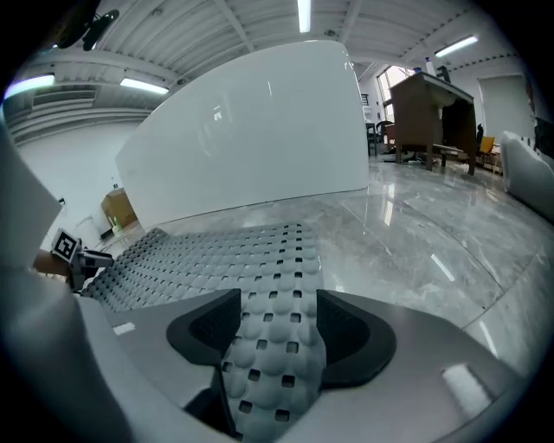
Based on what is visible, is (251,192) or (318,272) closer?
(318,272)

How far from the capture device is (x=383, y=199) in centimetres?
31.3

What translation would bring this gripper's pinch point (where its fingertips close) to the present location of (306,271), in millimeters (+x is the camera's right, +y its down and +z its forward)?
(45, 8, 57)

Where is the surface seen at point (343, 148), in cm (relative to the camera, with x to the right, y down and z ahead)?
(21.4, -24.8, 36.5)

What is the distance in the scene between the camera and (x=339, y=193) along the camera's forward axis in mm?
423

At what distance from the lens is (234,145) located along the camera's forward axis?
40.4 cm

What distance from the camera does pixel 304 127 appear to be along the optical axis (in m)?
0.353

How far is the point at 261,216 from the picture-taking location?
0.374 m

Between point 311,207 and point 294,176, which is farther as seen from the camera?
point 294,176

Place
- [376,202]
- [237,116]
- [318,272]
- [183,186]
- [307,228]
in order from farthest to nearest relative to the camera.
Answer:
1. [183,186]
2. [237,116]
3. [376,202]
4. [307,228]
5. [318,272]

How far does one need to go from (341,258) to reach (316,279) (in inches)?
2.09

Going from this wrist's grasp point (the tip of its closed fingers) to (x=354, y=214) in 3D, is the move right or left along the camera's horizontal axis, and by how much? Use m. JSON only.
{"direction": "right", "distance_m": 0.184}

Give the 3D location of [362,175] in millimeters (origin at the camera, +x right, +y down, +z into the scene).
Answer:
(296, -172, 396)

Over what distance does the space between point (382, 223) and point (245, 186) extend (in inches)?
17.11

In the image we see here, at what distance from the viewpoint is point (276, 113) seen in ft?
1.119

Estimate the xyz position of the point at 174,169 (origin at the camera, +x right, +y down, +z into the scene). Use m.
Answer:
(-0.454, -0.245, 0.467)

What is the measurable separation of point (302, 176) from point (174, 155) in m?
0.541

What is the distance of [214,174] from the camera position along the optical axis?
0.462 metres

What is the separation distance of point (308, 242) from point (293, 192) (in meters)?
0.281

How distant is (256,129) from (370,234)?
435mm

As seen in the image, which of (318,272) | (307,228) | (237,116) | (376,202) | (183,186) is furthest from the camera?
(183,186)

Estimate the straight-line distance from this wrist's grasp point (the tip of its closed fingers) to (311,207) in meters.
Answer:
0.291

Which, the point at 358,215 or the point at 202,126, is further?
the point at 202,126

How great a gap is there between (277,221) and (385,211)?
262 millimetres

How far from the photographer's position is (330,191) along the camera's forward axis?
436 millimetres

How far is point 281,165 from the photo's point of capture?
41.9 cm
